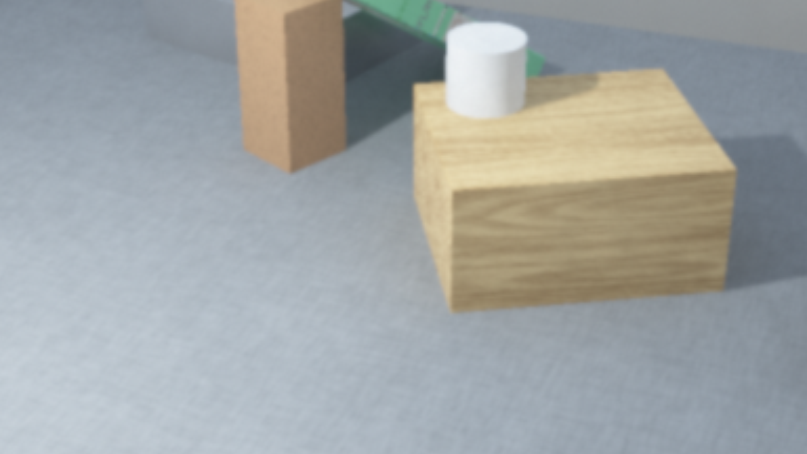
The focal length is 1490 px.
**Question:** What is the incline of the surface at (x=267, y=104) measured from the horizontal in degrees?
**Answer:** 90°

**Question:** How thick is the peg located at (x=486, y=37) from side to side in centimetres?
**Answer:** 4 centimetres

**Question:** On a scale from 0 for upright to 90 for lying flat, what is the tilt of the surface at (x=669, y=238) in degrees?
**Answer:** 0°

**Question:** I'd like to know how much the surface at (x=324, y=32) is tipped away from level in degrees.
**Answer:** 90°

